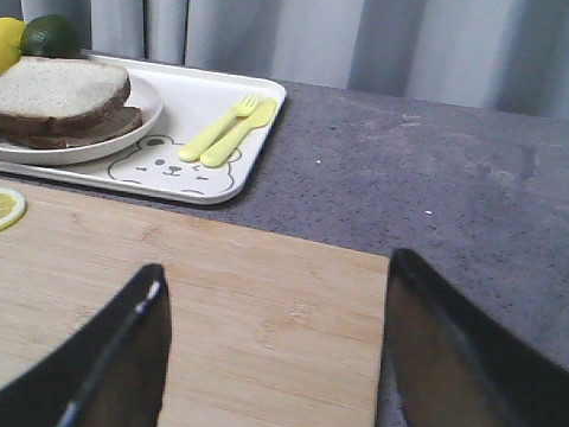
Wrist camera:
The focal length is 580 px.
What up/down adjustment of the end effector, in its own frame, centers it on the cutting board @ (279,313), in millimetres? down by 159
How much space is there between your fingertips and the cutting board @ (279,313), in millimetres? 261
